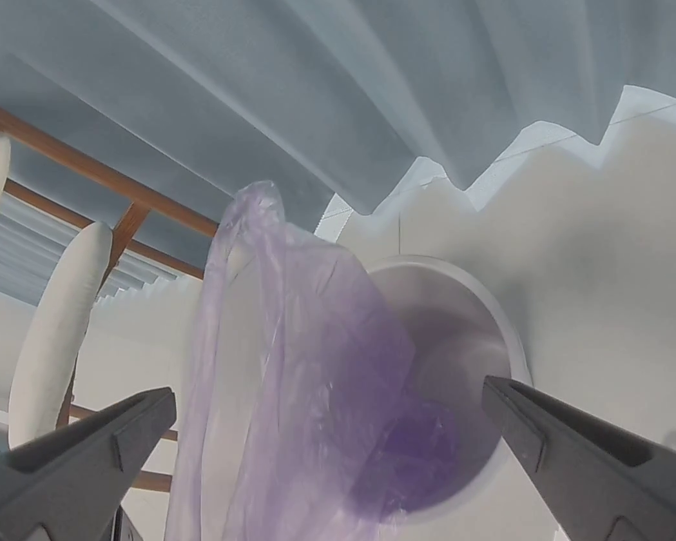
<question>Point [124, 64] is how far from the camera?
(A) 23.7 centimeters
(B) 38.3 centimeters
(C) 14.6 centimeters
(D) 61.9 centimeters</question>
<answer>B</answer>
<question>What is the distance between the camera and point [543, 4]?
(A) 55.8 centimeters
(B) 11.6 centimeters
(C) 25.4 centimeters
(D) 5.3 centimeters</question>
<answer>C</answer>
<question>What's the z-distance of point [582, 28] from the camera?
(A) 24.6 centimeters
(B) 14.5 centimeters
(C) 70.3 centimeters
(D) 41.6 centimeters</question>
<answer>A</answer>
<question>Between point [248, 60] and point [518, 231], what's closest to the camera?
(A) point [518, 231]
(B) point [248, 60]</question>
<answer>B</answer>
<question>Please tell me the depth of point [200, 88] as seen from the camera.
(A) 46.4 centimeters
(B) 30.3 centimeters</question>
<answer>A</answer>
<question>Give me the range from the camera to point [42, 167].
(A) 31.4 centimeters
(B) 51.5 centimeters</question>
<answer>B</answer>
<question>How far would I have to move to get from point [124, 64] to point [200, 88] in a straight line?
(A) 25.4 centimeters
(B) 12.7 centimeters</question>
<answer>B</answer>
